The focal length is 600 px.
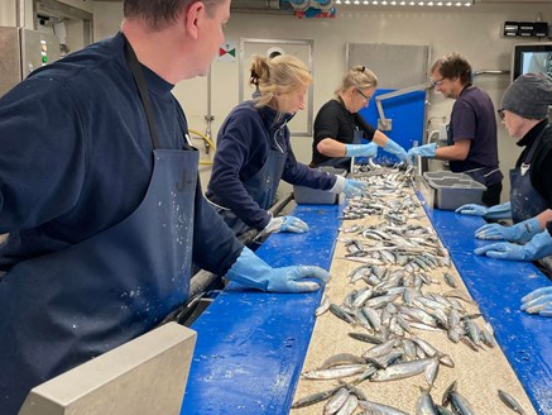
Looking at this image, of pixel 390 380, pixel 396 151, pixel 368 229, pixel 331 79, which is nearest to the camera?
pixel 390 380

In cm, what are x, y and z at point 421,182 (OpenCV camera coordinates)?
(142, -24, 580)

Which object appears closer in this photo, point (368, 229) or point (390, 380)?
point (390, 380)

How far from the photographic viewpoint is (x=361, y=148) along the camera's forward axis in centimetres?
622

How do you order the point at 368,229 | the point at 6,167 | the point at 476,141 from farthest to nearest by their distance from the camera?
1. the point at 476,141
2. the point at 368,229
3. the point at 6,167

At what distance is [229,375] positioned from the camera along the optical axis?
1725 mm

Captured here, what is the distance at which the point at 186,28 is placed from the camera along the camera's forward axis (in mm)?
1780

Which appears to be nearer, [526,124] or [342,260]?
[342,260]

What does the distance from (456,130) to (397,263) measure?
3.37 meters

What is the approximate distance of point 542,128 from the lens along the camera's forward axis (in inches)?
151

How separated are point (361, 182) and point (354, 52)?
3584 mm

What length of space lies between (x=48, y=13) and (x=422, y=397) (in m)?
7.42

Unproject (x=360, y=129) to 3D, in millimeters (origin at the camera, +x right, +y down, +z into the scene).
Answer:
(1032, -941, 7295)

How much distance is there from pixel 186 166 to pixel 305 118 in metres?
6.82

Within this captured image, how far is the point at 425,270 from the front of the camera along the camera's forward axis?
9.51ft

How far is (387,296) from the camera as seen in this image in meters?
2.42

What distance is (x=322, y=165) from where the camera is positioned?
22.1 feet

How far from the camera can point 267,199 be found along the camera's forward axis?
4718 millimetres

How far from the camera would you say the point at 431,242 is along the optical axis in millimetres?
3446

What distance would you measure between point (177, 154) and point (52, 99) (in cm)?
49

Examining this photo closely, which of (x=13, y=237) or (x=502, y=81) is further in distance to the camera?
(x=502, y=81)

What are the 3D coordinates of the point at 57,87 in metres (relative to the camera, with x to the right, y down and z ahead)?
(-0.52, -0.29, 1.53)

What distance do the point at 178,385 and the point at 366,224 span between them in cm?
335
